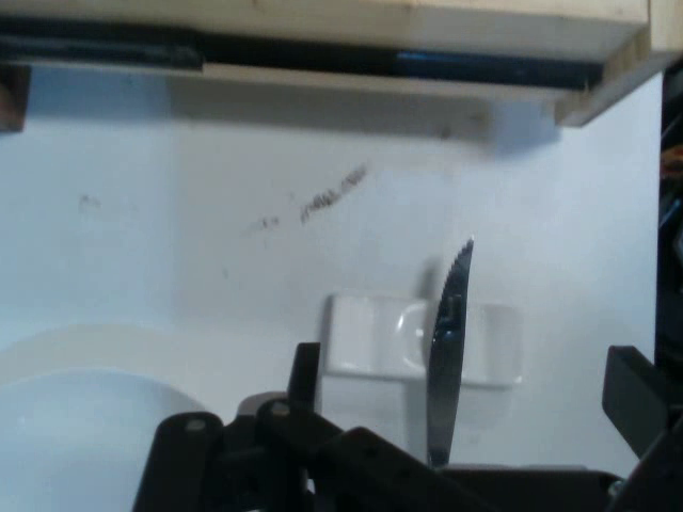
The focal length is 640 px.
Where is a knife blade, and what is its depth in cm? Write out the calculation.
Position in the image: (448, 340)
Edges: (430, 350), (464, 353)
Apparent size = √((464 - 430)² + (353 - 350)²) = 34 px
Actual size ≈ 1.8 cm
Depth = focal length × actual size / apparent size = 640 × 1.8 / 34 = 33.9 cm
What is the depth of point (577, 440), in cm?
35.5
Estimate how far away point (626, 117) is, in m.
0.382
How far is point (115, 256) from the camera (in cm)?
35.2
